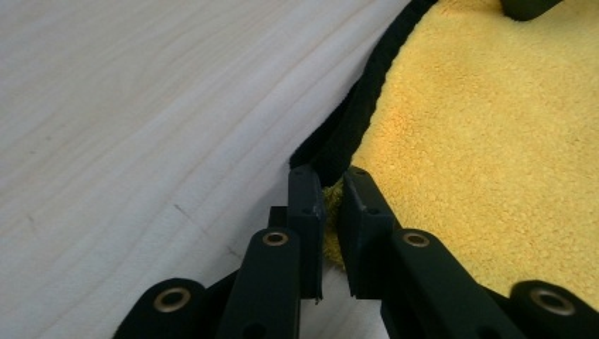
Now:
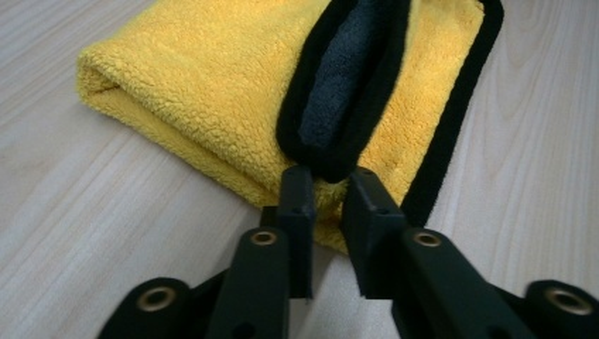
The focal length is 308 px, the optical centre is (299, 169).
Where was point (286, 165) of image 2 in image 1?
moved
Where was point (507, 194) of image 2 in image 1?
out of view
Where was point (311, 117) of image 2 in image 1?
moved
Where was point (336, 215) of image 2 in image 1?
moved
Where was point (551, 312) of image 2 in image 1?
on the gripper
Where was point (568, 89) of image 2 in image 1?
out of view
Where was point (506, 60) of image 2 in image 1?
out of view
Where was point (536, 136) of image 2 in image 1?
out of view
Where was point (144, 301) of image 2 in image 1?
on the gripper
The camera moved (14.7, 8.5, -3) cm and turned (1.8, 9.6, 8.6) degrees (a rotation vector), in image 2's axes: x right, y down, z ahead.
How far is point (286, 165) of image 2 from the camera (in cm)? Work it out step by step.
Same point in image 1: it moved, so can't triangulate
Depth by eye: about 10.1 cm
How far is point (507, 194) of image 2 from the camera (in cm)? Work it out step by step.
Same point in image 1: out of view, so can't triangulate
Depth by eye: about 14.6 cm
